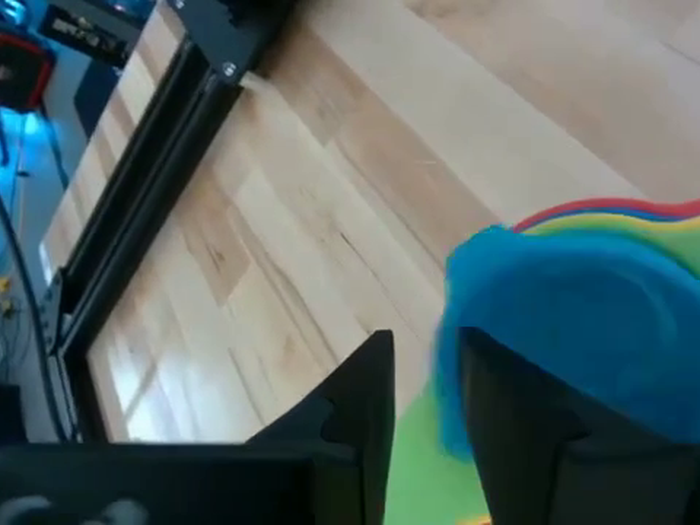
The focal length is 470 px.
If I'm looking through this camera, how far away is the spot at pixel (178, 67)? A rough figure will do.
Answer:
That's 37 centimeters.
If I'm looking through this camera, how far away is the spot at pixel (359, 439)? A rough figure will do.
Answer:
That's 6 centimeters.
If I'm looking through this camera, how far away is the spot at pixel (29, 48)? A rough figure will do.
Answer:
That's 302 centimeters.
